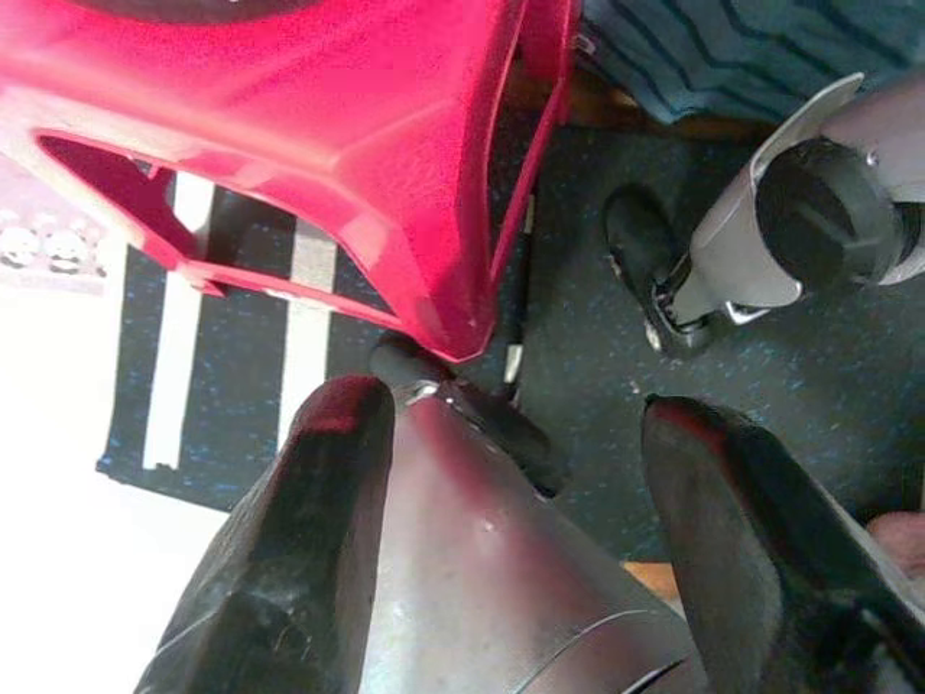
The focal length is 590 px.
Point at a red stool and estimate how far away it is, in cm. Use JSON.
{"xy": [341, 112], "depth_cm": 21.1}
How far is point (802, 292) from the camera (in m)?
0.357
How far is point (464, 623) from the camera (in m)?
0.125
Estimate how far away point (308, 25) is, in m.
0.196
